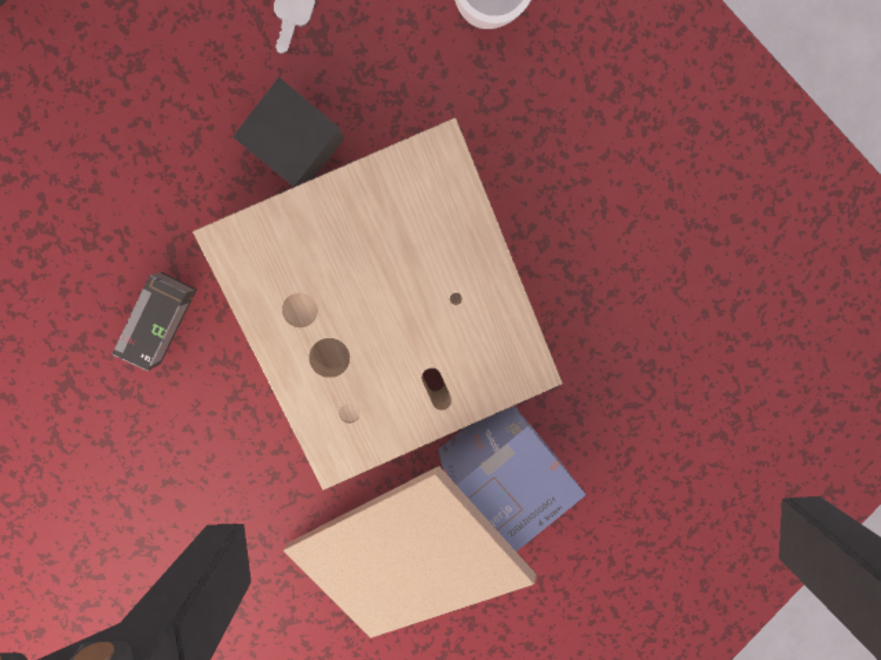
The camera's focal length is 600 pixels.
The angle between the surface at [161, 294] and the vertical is 90°.
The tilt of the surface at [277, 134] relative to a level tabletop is 0°.
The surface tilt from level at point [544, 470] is 0°.
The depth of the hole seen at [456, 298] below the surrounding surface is 1 centimetre.
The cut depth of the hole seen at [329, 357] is 3 centimetres.
